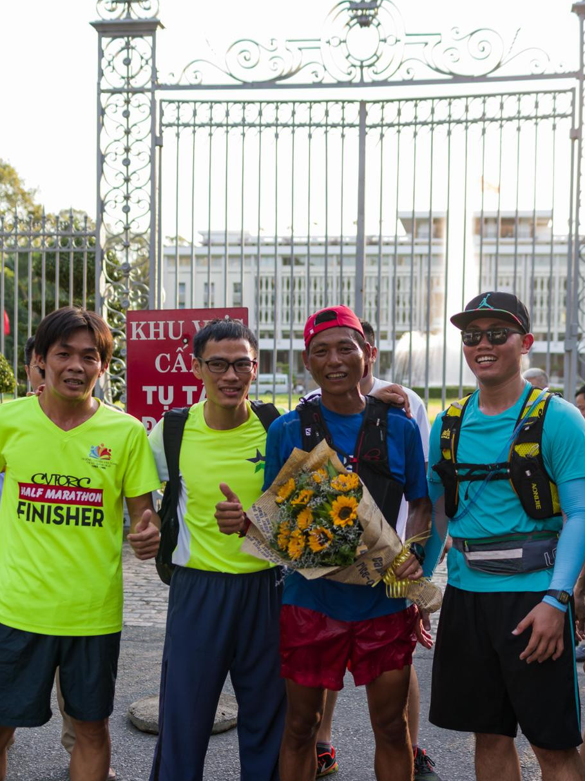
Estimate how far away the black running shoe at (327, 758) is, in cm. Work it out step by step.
Edge pixels: (321, 742), (321, 777)
Actual size parallel to the image plane ≈ 15.0 cm
Apparent size = 777 - 742 = 35 px
Focal length ≈ 960 px
Depth = focal length × actual size / apparent size = 960 × 15.0 / 35 = 411.4 cm
